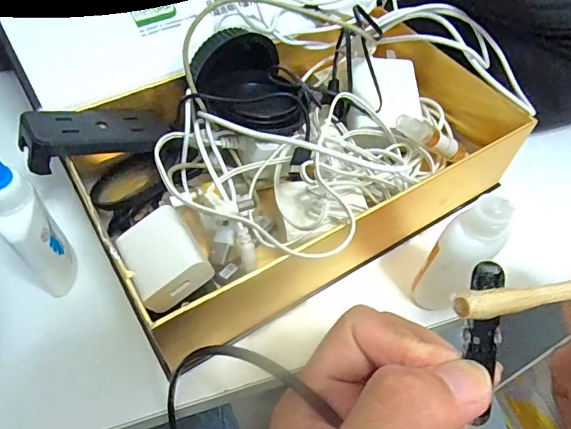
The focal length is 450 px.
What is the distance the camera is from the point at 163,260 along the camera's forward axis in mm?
234

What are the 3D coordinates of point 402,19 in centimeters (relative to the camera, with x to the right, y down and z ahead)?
(8.3, -13.7, 32.0)

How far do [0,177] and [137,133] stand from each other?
82 mm

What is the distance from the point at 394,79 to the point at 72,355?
0.265 meters

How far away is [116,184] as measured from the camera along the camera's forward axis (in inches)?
11.64

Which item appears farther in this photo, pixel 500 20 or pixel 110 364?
pixel 500 20

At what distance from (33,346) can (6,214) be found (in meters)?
0.082

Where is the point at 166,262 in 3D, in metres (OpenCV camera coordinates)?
(-0.061, 0.024, 0.233)

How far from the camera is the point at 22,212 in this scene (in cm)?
21.2

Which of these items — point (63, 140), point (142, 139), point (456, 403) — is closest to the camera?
point (456, 403)

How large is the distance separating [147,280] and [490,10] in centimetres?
27.6

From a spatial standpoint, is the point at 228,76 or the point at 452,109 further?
the point at 452,109

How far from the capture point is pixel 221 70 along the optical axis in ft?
0.918

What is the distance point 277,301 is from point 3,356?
5.79 inches

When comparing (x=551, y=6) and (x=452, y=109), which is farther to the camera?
(x=452, y=109)

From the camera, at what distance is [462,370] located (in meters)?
0.140

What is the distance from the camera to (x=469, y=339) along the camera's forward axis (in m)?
0.145

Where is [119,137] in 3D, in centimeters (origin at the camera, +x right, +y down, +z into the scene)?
(-9.4, -4.4, 25.7)

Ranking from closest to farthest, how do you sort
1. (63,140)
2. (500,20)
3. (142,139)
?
(63,140), (142,139), (500,20)

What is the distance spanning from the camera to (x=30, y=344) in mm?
246

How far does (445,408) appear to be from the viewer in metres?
0.127

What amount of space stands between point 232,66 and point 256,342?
166 mm

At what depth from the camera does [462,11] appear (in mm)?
312
